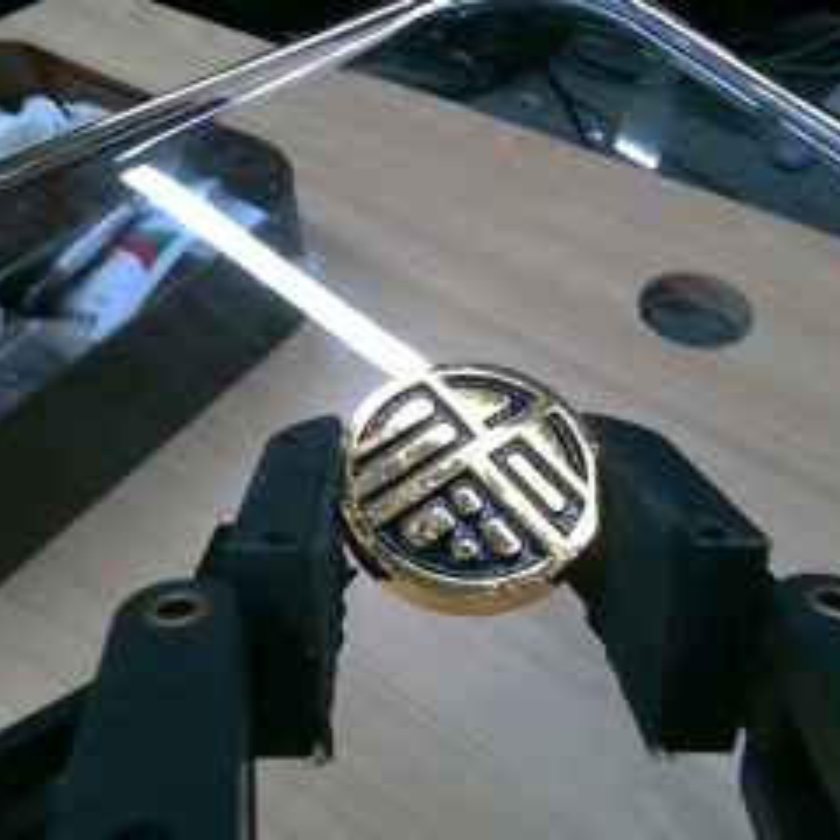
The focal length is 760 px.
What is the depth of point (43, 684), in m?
0.249
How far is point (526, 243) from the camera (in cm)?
37.7
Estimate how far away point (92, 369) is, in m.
0.259
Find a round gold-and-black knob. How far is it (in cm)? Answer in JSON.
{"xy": [470, 481], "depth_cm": 9.1}
